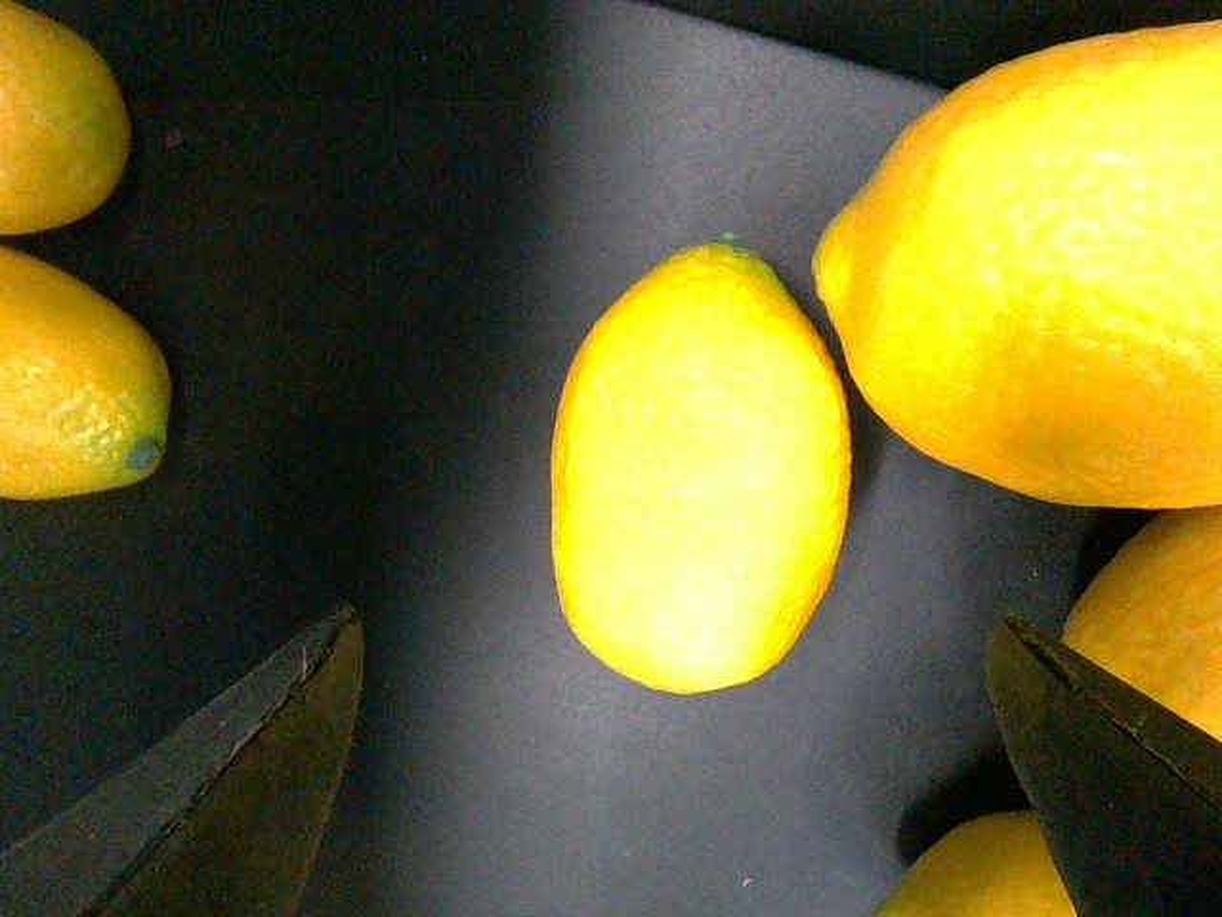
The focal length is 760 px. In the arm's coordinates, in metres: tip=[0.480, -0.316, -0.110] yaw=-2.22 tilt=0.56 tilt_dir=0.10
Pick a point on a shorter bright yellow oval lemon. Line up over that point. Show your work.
Shorter bright yellow oval lemon: at (701, 438)
Spot straight below the gripper: (721, 588)
Error right in the image ≈ -0.004 m
Error up in the image ≈ 0.025 m
Image right, in the arm's axes = (cos(yaw), sin(yaw)) = (cos(-2.22), sin(-2.22)) = (-0.605, -0.797)
Image up, in the arm's axes = (-sin(yaw), cos(yaw)) = (0.797, -0.605)
Move = error right * image right + error up * image up = -0.004 * (-0.605, -0.797) + 0.025 * (0.797, -0.605) = (0.022, -0.012) m
New position = tip + move = (0.480, -0.316) + (0.022, -0.012) = (0.502, -0.328) m
Length of the move = sqrt(0.022^2 + (-0.012)^2) = 0.025 m
Lined up before moving (within 0.02 m)? 0.025 >= 0.02, so no
